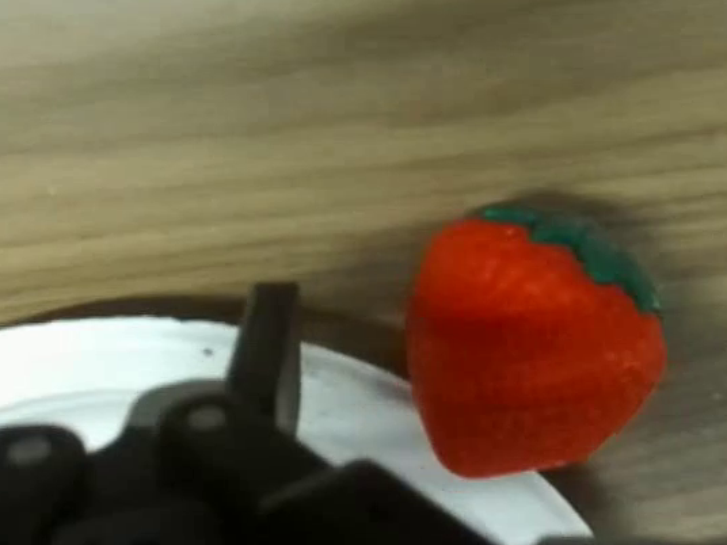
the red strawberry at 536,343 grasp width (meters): 0.044
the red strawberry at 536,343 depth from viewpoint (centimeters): 16.2
